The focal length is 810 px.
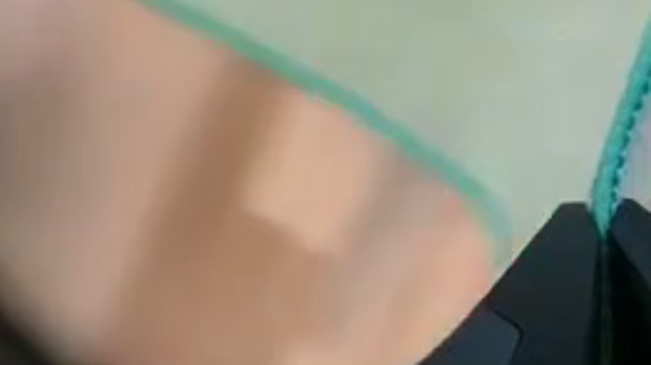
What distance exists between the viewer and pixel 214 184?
338 mm

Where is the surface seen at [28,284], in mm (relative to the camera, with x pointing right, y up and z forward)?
(-126, -43, 399)

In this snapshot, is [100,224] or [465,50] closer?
[465,50]

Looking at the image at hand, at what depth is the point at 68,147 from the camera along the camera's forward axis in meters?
0.382

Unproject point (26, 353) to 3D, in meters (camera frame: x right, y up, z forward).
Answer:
(-0.124, -0.072, 0.394)

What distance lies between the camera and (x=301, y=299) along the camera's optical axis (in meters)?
0.317

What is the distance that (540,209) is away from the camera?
0.261 metres

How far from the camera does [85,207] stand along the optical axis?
378 millimetres

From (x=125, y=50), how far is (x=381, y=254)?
146 millimetres

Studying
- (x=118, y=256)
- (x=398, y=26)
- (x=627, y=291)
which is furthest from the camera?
(x=118, y=256)

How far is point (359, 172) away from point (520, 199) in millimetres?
63

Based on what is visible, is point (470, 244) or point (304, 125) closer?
point (470, 244)

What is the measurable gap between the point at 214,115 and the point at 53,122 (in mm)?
89

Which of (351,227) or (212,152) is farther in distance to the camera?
(212,152)

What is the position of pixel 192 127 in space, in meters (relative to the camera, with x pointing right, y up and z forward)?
(-0.051, 0.023, 0.343)

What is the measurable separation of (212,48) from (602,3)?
160mm

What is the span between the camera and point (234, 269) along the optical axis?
0.334 meters

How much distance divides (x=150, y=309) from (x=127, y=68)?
0.100 m

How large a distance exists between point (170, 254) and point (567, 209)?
0.269m

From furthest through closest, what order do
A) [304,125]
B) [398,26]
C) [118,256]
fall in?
[118,256]
[304,125]
[398,26]

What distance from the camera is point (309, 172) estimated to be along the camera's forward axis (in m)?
0.312

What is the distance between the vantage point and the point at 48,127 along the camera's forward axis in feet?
1.276

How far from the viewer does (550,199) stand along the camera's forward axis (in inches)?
10.18
